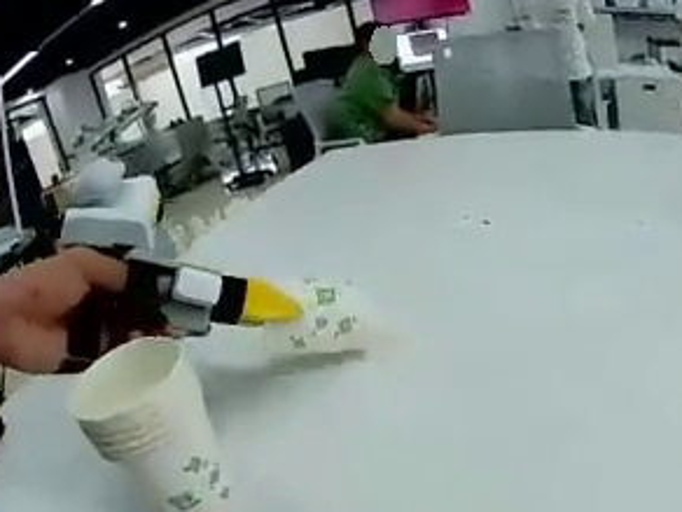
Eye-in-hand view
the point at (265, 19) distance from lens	513.5 cm
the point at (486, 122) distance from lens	161.5 cm
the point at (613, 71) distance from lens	238.0 cm
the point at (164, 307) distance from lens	31.8 cm
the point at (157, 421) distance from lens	23.1 cm
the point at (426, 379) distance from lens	35.9 cm
